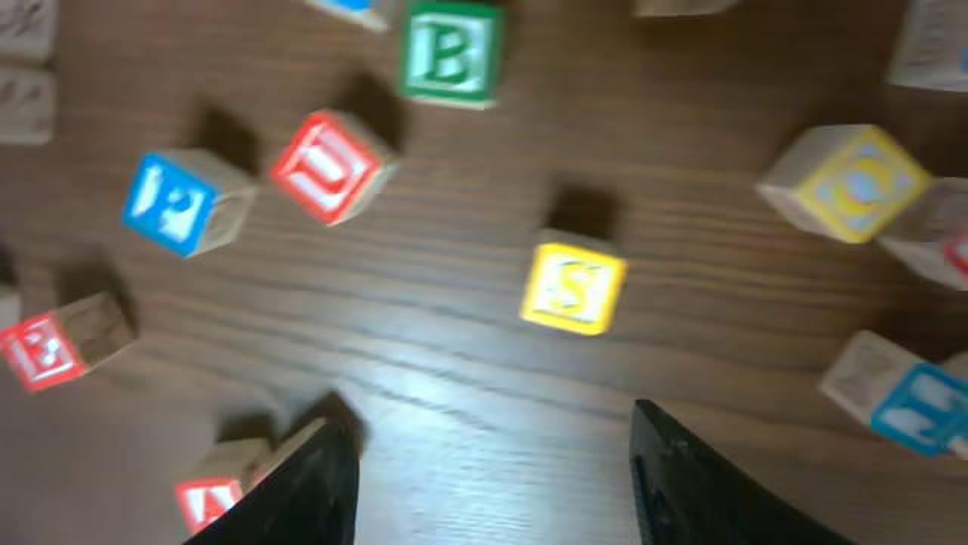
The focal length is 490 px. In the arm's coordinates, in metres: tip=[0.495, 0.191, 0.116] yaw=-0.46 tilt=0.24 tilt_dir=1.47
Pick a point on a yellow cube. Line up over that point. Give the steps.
Yellow cube: pixel (580, 267)
Going straight down, the gripper lands at: (504, 294)
Gap right in the picture: about 0.027 m
Gap up in the picture: about 0.019 m
Picture right, in the arm's axes = (cos(yaw), sin(yaw)) = (cos(-0.46), sin(-0.46)) = (0.896, -0.444)
Picture up, in the arm's axes = (-sin(yaw), cos(yaw)) = (0.444, 0.896)
Move = gap right * picture right + gap up * picture up = 0.027 * (0.896, -0.444) + 0.019 * (0.444, 0.896) = (0.033, 0.005) m
New position = tip + move = (0.495, 0.191) + (0.033, 0.005) = (0.528, 0.196) m
Length of the move = sqrt(0.033^2 + 0.005^2) = 0.033 m
Lined up before the move (within 0.02 m)? 0.033 >= 0.02, so no
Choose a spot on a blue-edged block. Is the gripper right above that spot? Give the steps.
Blue-edged block: pixel (918, 417)
Going straight down, the gripper lands at: (504, 294)
Gap right in the picture: about 0.153 m
Gap up in the picture: about -0.035 m
Picture right, in the arm's axes = (cos(yaw), sin(yaw)) = (cos(-0.46), sin(-0.46)) = (0.896, -0.444)
Picture up, in the arm's axes = (-sin(yaw), cos(yaw)) = (0.444, 0.896)
Move = gap right * picture right + gap up * picture up = 0.153 * (0.896, -0.444) + (-0.035) * (0.444, 0.896) = (0.122, -0.099) m
New position = tip + move = (0.495, 0.191) + (0.122, -0.099) = (0.617, 0.092) m
Length of the move = sqrt(0.122^2 + (-0.099)^2) = 0.157 m
Lined up (within 0.02 m)? 0.157 >= 0.02, so no
